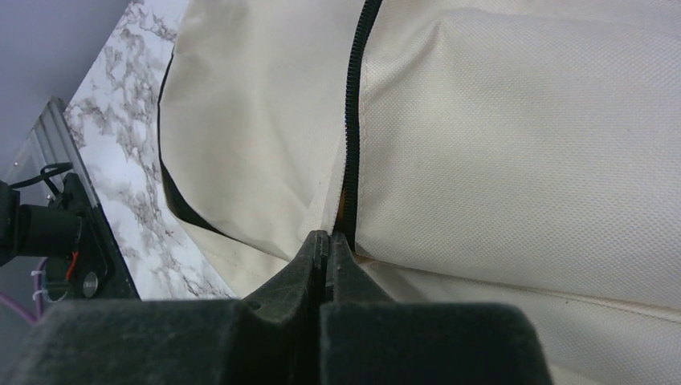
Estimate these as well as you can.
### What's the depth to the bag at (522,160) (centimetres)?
~13.1 centimetres

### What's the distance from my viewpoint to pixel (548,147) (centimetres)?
~12.8 centimetres

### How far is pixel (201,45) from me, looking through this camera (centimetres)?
~26.2 centimetres

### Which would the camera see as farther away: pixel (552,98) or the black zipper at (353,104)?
the black zipper at (353,104)

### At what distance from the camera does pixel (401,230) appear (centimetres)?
~15.2 centimetres

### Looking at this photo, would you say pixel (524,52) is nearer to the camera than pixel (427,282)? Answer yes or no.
yes

